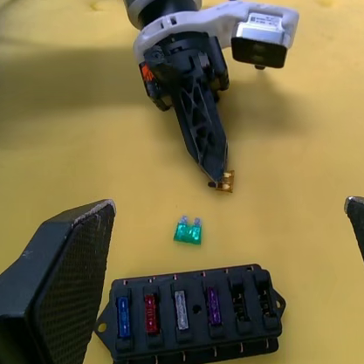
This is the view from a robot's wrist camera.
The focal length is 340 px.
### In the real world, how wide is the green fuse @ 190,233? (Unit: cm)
about 1.7 cm

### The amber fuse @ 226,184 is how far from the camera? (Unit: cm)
about 25.0 cm

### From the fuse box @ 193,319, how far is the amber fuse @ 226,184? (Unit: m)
about 0.101 m

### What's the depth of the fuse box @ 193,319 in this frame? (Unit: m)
about 0.180 m

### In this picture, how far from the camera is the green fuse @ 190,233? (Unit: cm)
about 22.8 cm

